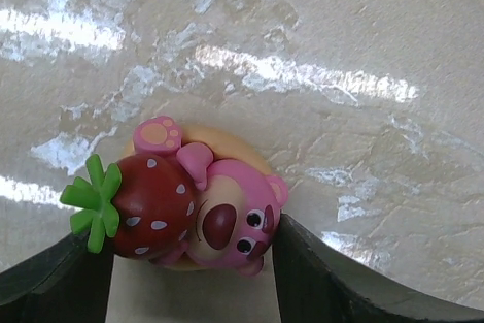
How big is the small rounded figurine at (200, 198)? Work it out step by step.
True span ≈ 6.3 cm
Endpoints: (88, 176), (279, 215)
Apparent span = √((279 - 88)² + (215 - 176)²) = 195 px
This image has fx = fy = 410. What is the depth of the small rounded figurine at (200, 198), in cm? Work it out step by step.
Depth = focal length × true span / apparent span = 410 × 6.3 / 195 = 13.2 cm
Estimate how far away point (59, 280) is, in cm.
8.6
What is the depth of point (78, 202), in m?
0.108
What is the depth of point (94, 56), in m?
0.155
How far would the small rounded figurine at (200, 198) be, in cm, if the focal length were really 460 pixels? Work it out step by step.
Depth = focal length × true span / apparent span = 460 × 6.3 / 195 = 14.9 cm
